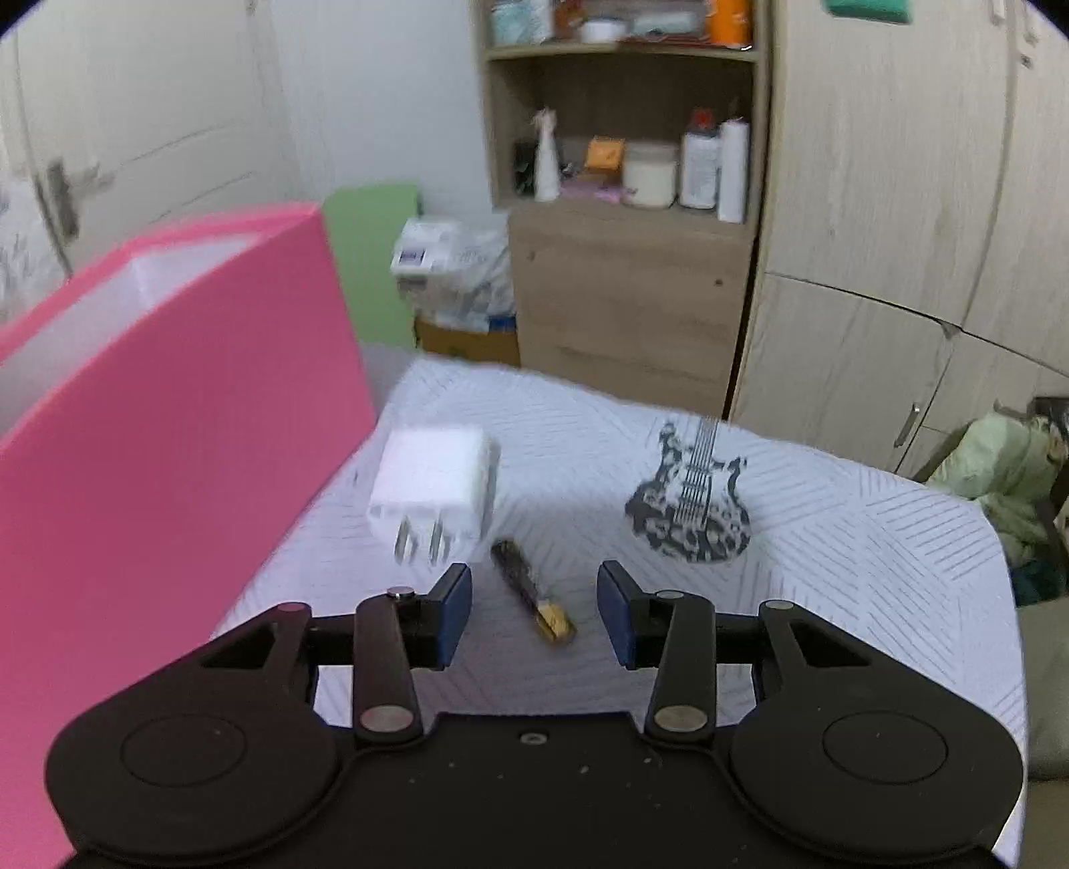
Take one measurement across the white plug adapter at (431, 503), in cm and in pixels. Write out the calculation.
Physical span ~ 5.6 cm
Endpoints: (426, 565), (438, 425)
Apparent span = sqrt((438 - 426)**2 + (565 - 425)**2) = 141 px
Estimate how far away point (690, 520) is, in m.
0.190
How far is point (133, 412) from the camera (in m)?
0.109
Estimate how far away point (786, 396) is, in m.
0.839
